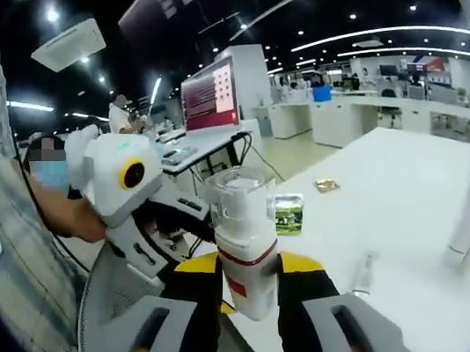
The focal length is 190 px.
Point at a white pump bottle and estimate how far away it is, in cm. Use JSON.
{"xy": [243, 246], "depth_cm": 8.5}
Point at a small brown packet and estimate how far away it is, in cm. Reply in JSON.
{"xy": [325, 185], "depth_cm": 50.4}
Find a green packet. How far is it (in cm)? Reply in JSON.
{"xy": [289, 215], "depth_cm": 42.3}
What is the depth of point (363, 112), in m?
2.378
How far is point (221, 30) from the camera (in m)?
3.267
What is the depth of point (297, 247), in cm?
32.6
